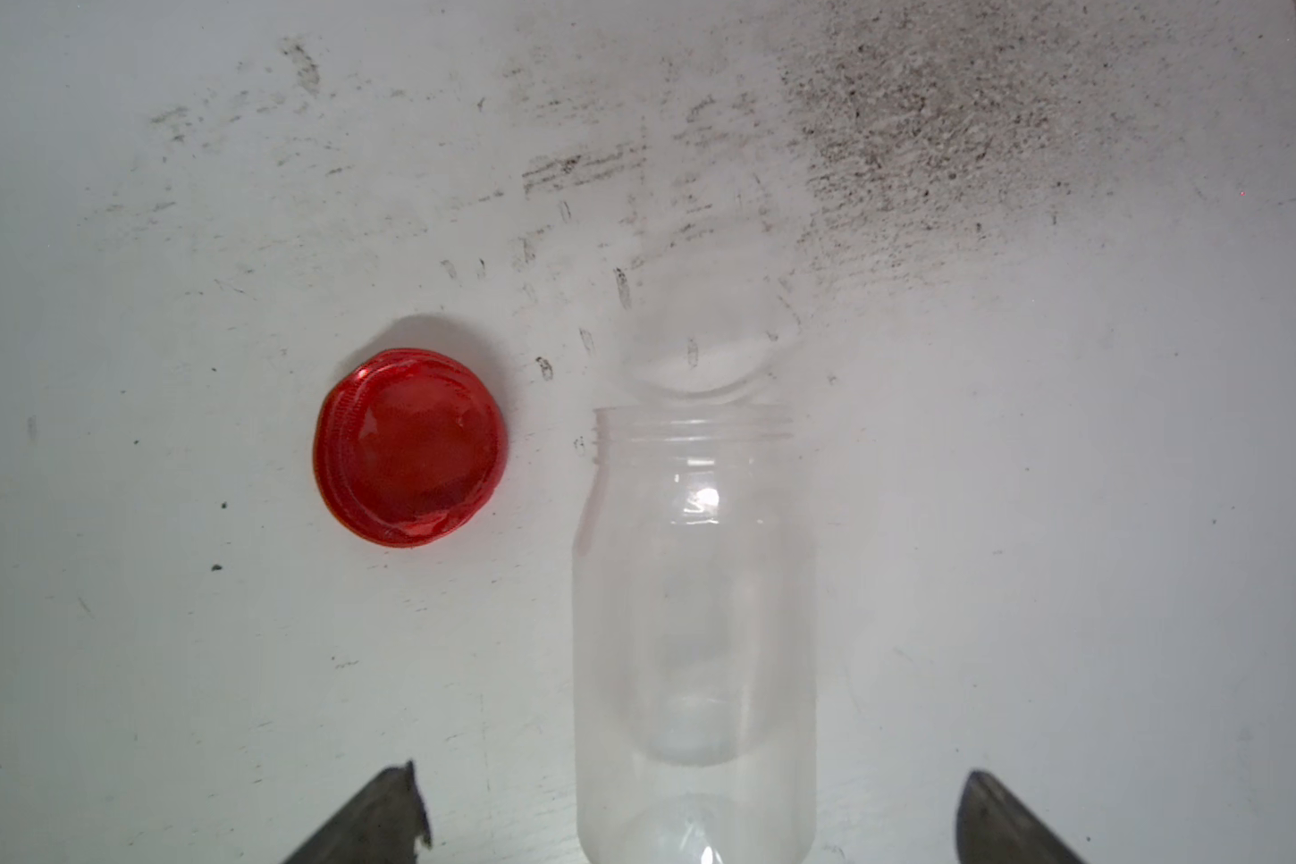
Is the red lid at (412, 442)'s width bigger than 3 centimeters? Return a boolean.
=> true
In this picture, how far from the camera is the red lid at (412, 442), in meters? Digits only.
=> 0.216
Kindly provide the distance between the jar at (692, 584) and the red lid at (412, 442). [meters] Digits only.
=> 0.112
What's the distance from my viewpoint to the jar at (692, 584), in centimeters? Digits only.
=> 22.3
